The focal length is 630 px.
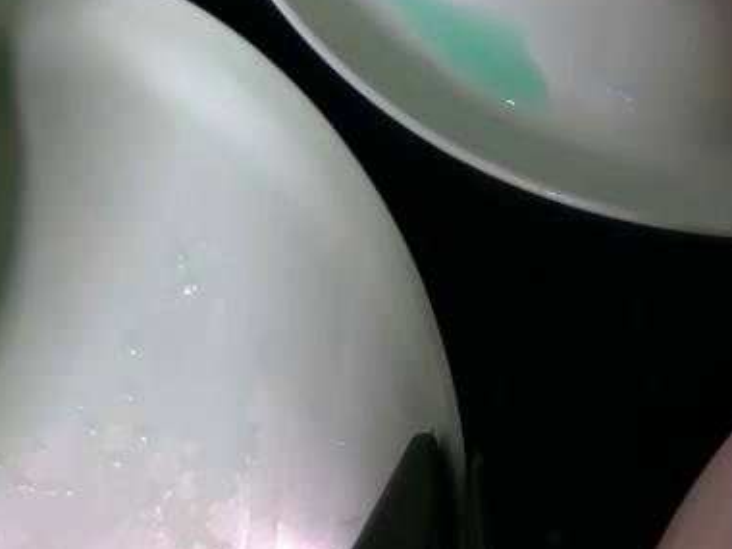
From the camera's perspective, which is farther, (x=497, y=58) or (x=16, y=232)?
(x=16, y=232)

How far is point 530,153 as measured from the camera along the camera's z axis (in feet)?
0.315

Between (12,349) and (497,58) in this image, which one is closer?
(497,58)

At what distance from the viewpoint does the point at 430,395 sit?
0.097 metres

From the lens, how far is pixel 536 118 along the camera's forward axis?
0.098m

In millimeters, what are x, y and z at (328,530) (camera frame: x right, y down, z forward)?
(-6, 42, 106)

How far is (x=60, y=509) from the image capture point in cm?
12.5

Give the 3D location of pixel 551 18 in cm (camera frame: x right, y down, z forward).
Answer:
(3.0, -4.2, 9.8)

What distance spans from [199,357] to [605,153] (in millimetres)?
79

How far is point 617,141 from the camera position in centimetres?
9.3

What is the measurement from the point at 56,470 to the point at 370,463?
0.206 ft

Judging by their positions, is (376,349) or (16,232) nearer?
(376,349)

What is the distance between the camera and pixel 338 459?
106 millimetres

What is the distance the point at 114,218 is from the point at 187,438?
0.044m

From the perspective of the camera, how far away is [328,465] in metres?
0.106

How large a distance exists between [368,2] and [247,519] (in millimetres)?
92

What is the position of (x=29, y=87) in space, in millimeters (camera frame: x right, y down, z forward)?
(-66, -37, 132)

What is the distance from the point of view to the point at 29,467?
12.8 centimetres

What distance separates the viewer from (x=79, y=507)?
0.123 meters

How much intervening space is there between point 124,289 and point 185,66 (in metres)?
0.043

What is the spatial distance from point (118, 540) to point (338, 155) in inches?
3.15
